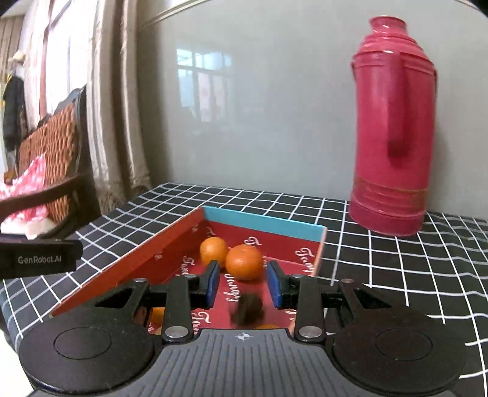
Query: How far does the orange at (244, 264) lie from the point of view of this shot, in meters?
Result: Around 0.232 meters.
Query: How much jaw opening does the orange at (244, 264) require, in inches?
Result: Around 1.6 inches.
